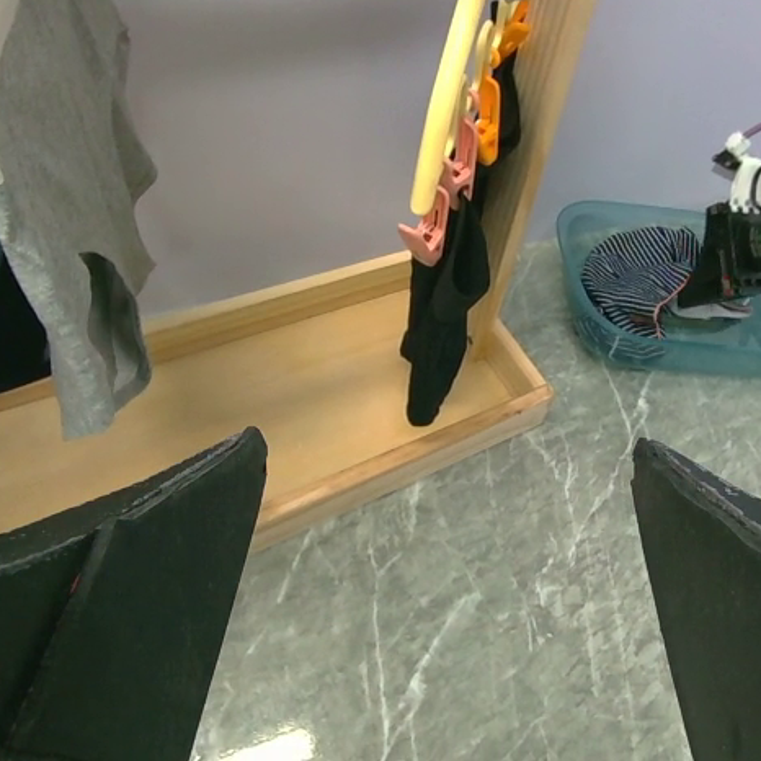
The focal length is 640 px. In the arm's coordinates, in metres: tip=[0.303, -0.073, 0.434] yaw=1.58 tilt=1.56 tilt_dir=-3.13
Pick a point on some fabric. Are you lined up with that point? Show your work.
Fabric: pixel (77, 167)
Where the gripper would land, going straight down: (365, 748)
Gap right in the picture ~ -0.178 m
Gap up in the picture ~ 0.190 m
Picture right, in the arm's axes = (cos(yaw), sin(yaw)) = (cos(1.58), sin(1.58)) = (-0.009, 1.000)
Picture up, in the arm's axes = (-sin(yaw), cos(yaw)) = (-1.000, -0.009)
Move = gap right * picture right + gap up * picture up = -0.178 * (-0.009, 1.000) + 0.190 * (-1.000, -0.009) = (-0.188, -0.180) m
New position = tip + move = (0.303, -0.073) + (-0.188, -0.180) = (0.115, -0.253) m
Length of the move = sqrt((-0.188)**2 + (-0.180)**2) = 0.260 m
Lined up (within 0.02 m)? 0.260 >= 0.02, so no
